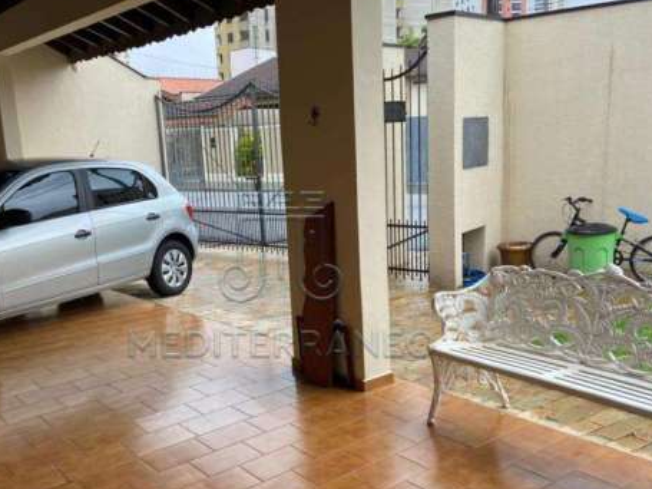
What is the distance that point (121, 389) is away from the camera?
13.9 feet

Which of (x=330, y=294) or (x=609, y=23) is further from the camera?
(x=609, y=23)

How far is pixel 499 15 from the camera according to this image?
26.1 feet

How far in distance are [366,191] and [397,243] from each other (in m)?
4.33

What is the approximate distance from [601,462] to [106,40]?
23.8 ft

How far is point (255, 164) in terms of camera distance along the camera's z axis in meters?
9.38

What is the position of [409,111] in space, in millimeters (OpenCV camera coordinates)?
(940, -1517, 7771)

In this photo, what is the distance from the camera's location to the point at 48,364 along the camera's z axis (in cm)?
478

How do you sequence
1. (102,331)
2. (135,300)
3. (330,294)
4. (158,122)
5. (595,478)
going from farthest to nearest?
(158,122), (135,300), (102,331), (330,294), (595,478)

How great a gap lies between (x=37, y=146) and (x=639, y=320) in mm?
7663

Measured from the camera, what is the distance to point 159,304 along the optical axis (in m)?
6.47

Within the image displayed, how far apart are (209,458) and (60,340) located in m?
2.67

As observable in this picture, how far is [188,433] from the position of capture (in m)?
3.55

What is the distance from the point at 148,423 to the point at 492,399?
2.01 meters

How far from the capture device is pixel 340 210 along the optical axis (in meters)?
3.92

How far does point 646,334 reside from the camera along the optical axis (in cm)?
307

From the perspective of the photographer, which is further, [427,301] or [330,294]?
[427,301]

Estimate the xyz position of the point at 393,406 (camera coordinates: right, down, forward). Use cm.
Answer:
(39, 93, 383)

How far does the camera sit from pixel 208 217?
10343 mm

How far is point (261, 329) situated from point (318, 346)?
5.05 feet

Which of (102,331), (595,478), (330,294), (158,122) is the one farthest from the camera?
(158,122)

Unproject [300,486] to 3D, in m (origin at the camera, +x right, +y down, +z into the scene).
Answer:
(-0.12, 1.09, 2.96)
